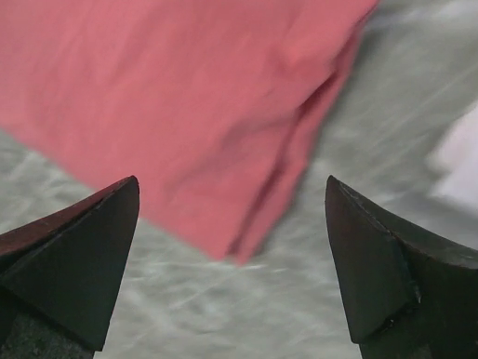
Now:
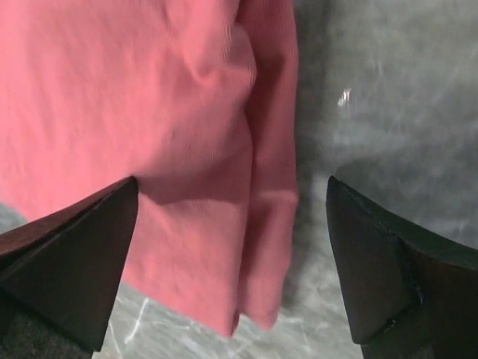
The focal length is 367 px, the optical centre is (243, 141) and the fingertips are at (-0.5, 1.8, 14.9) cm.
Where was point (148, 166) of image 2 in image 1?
[230, 113]
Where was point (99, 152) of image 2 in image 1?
[175, 97]
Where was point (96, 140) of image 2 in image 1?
[177, 88]
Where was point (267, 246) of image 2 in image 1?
[274, 194]
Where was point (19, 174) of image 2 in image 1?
[52, 100]
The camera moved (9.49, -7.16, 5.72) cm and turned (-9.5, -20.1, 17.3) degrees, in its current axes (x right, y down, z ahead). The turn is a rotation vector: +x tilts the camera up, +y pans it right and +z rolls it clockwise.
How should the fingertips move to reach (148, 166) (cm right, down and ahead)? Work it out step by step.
Match in image 1: (230, 113)
Lens distortion: small
With the camera's turn undone = (230, 113) rotated by (9.5, 20.1, -17.3) degrees = (344, 33)
Disparity in x = 344 - 148 = 196 px
Pixels from centre = 344 - 243 = 101 px
Depth = (focal length * move right - pixels from centre * move ahead) / disparity = (367 * 9.49 - 101 * 5.72) / 196 = (3482.83 - 577.72) / 196 = 2905.11 / 196 = 14.8 cm
Right of the camera = (x - centre x) * depth / focal length = (148 - 243) * 14.8 / 367 = -3.8 cm
Down from the camera = (y - centre y) * depth / focal length = (166 - 141) * 14.8 / 367 = 1.0 cm
Offset = (right, down, depth) - fingertips = (-3.8, 1.0, 14.8) - (-0.5, 1.8, 14.9) = (-3.3, -0.8, -0.1) cm
If I closed now, would that point be between the fingertips? maybe
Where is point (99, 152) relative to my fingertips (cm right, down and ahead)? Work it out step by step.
Match in image 1: (175, 97)
Lens distortion: small
With the camera's turn undone = (175, 97) rotated by (9.5, 20.1, -17.3) degrees = (284, 38)
Disparity in x = 284 - 99 = 185 px
Pixels from centre = 284 - 243 = 41 px
Depth = (focal length * move right - pixels from centre * move ahead) / disparity = (367 * 9.49 - 41 * 5.72) / 185 = (3482.83 - 234.52) / 185 = 3248.31 / 185 = 17.6 cm
Right of the camera = (x - centre x) * depth / focal length = (99 - 243) * 17.6 / 367 = -6.9 cm
Down from the camera = (y - centre y) * depth / focal length = (152 - 141) * 17.6 / 367 = 0.5 cm
Offset = (right, down, depth) - fingertips = (-6.9, 0.5, 17.6) - (-0.5, 1.8, 14.9) = (-6.4, -1.3, 2.7) cm
If I closed now, would that point be between the fingertips? no
